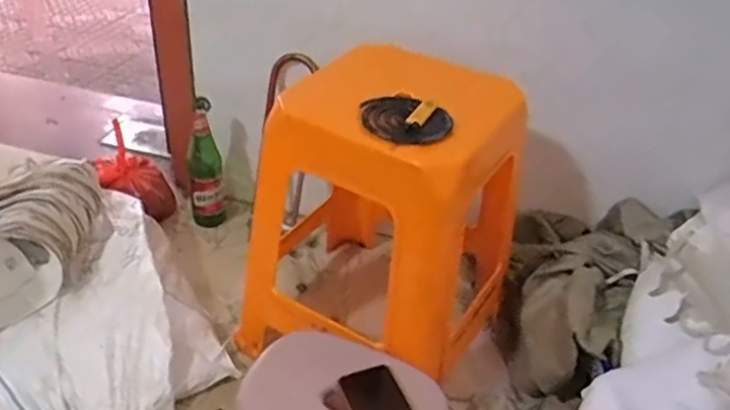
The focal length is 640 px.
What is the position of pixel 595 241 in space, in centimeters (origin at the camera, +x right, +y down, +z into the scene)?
(42.1, 6.9, 121.5)

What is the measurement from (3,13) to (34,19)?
154 mm

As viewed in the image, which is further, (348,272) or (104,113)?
(104,113)

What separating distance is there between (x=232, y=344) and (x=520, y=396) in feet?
1.702

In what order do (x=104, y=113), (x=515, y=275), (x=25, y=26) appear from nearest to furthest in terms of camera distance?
(x=515, y=275)
(x=104, y=113)
(x=25, y=26)

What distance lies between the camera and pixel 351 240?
1412 mm

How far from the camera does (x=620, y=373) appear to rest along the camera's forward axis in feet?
3.212

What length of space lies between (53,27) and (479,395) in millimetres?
2169

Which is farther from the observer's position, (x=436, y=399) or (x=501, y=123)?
(x=501, y=123)

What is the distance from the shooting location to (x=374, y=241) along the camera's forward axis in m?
1.413

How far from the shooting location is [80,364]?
0.973 metres

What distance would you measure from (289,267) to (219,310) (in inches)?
8.26

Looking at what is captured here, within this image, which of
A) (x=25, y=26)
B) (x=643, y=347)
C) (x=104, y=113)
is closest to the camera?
(x=643, y=347)

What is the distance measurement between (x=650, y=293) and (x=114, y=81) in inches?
66.03

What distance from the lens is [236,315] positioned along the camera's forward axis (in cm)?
121.2

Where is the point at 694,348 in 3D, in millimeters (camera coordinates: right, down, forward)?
(504, 221, 1016)

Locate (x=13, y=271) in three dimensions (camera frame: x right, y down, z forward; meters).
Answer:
(-0.608, 0.114, 1.071)

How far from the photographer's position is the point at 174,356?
1051 mm

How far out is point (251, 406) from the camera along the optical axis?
814 mm

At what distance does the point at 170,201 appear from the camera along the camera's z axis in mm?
1404

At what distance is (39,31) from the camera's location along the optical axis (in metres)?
2.374

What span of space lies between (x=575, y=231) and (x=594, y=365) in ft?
1.257
